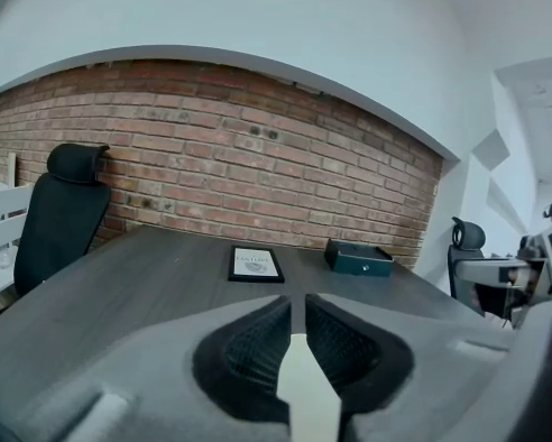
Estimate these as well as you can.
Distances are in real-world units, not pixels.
> How much is the distance from pixel (x=208, y=315) to pixel (x=422, y=295)?
27 inches
> In three-dimensional space, how far apart are pixel (x=387, y=218) and pixel (x=398, y=278)?
14 inches
> I need the depth offset of pixel (x=398, y=278) relative to pixel (x=208, y=315), please.
19 inches
> Work out whether pixel (x=269, y=106) or pixel (x=355, y=344) is the more distant one.
pixel (x=269, y=106)
> What's the depth of pixel (x=387, y=218) in this frame?
31 inches
> Does pixel (x=148, y=235) lie farther from the camera than pixel (x=422, y=295)? Yes or no?
yes
